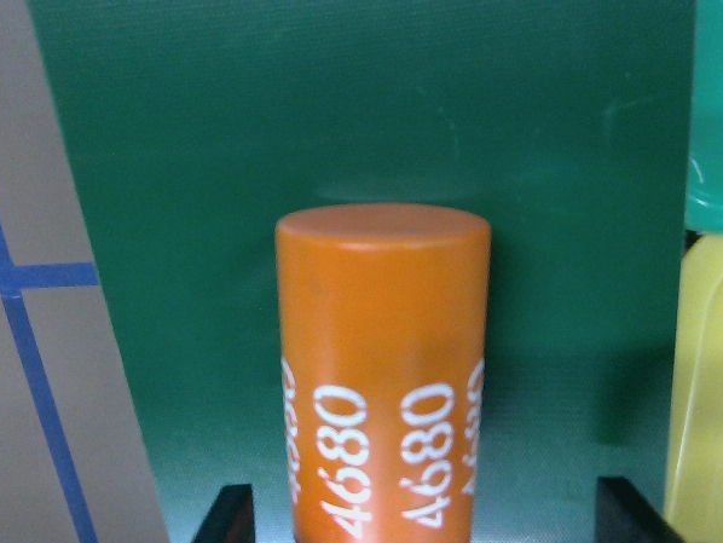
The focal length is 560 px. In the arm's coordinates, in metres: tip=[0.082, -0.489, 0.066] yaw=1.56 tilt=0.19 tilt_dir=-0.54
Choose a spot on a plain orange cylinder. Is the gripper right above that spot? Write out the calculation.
Plain orange cylinder: at (383, 281)
Where the gripper would land: (421, 492)
Offset right in the image ≈ -0.006 m
Offset up in the image ≈ 0.071 m
Image right, in the arm's axes = (cos(yaw), sin(yaw)) = (cos(1.56), sin(1.56)) = (0.011, 1.000)
Image up, in the arm's axes = (-sin(yaw), cos(yaw)) = (-1.000, 0.011)
Move = offset right × image right + offset up × image up = -0.006 × (0.011, 1.000) + 0.071 × (-1.000, 0.011) = (-0.071, -0.005) m
Target = tip + move = (0.082, -0.489) + (-0.071, -0.005) = (0.011, -0.494) m
Distance to move = √((-0.071)² + (-0.005)²) = 0.071 m
Lined up (within 0.02 m)? 0.071 ≥ 0.02, so no
